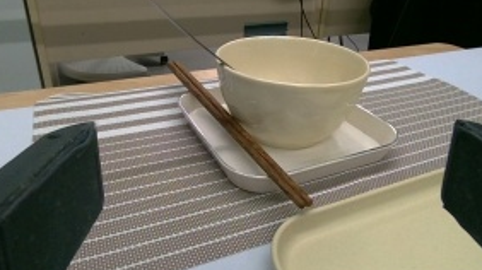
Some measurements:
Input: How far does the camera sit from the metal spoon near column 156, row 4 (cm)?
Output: Close to 135.6 cm.
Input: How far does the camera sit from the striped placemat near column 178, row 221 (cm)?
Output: Close to 22.3 cm.
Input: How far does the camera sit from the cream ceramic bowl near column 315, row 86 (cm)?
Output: Close to 24.2 cm.
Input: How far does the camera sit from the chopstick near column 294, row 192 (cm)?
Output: Close to 21.7 cm.
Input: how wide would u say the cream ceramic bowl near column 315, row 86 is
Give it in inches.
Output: I'd put it at 4.0 in.
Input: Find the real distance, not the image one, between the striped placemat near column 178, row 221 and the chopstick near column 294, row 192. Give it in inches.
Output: 2.8 in
